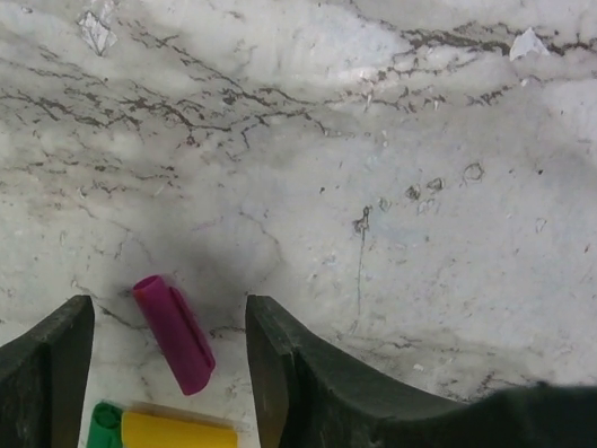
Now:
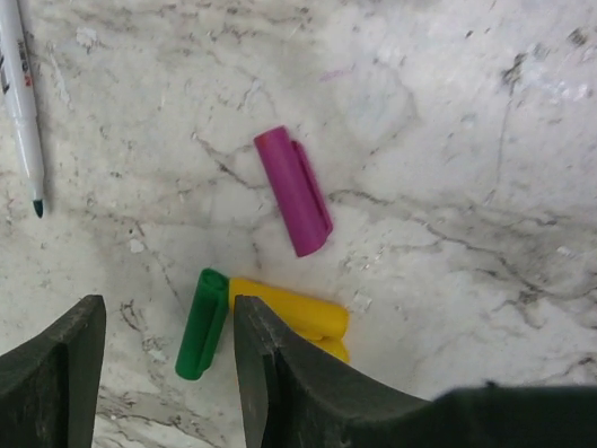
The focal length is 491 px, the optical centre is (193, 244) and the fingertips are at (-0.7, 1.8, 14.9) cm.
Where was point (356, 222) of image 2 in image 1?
[236, 354]
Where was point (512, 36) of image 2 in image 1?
[359, 192]
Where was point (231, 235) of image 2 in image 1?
[120, 371]
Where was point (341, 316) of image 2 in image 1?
[231, 438]
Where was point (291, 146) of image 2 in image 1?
[169, 292]
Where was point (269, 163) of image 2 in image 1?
[149, 308]
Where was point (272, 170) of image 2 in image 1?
[153, 316]
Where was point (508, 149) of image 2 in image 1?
[365, 286]
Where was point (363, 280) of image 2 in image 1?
[249, 403]
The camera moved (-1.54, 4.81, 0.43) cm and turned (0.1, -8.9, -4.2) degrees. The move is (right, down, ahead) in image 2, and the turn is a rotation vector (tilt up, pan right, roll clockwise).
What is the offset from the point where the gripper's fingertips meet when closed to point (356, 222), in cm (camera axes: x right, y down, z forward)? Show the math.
Match in image 1: (236, 354)
Lens distortion: small
Corrected for the turn = (236, 354) rotated by (-0.1, 8.9, 4.2) degrees = (306, 363)
Disparity in y = 363 − 222 = 141 px
Pixels from centre = 363 − 244 = 119 px
Depth = (focal length × move down − pixels from centre × move ahead) / disparity = (491 × 4.81 − 119 × 0.43) / 141 = (2361.71 − 51.17) / 141 = 2310.54 / 141 = 16.4 cm
Right of the camera = (x − centre x) × depth / focal length = (356 − 193) × 16.4 / 491 = 5.4 cm
Down from the camera = (y − centre y) × depth / focal length = (222 − 244) × 16.4 / 491 = -0.7 cm
Offset = (right, down, depth) − fingertips = (5.4, -0.7, 16.4) − (-0.7, 1.8, 14.9) = (6.1, -2.5, 1.5) cm
Between the fingers? no
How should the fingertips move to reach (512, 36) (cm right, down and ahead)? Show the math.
Match in image 1: (359, 192)
Lens distortion: small
Corrected for the turn = (359, 192) rotated by (-0.1, 8.9, 4.2) degrees = (453, 205)
Disparity in y = 205 − 36 = 169 px
Pixels from centre = 205 − 244 = -39 px
Depth = (focal length × move down − pixels from centre × move ahead) / disparity = (491 × 4.81 − (-39) × 0.43) / 169 = (2361.71 − (-16.77)) / 169 = 2378.48 / 169 = 14.1 cm
Right of the camera ≈ 9.3 cm
Down from the camera ≈ -6.1 cm
Offset = (right, down, depth) − fingertips = (9.3, -6.1, 14.1) − (-0.7, 1.8, 14.9) = (10.0, -7.9, -0.8) cm
Between the fingers? no
